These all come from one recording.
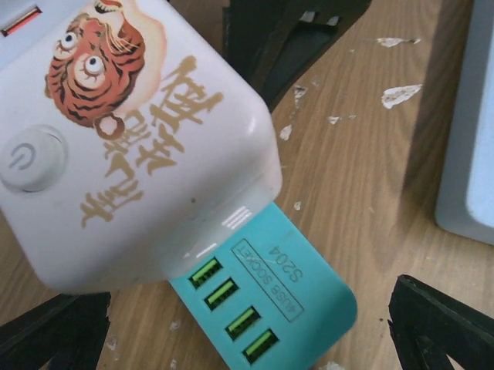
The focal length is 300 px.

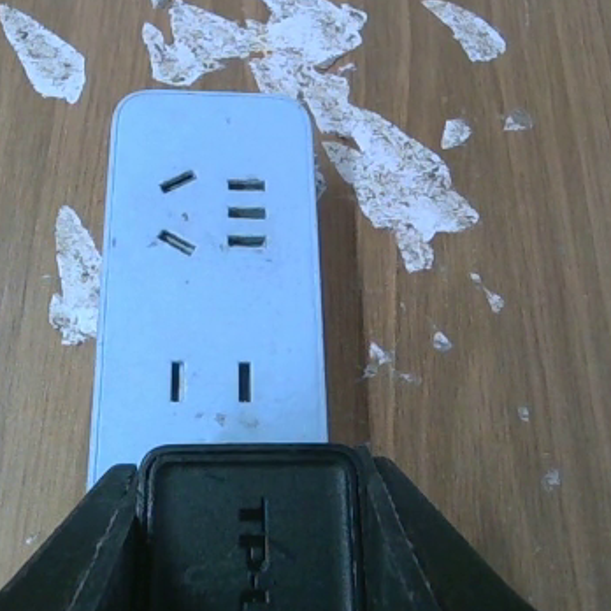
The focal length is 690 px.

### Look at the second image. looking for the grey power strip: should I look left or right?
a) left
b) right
a) left

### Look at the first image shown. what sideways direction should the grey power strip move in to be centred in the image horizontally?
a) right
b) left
b) left

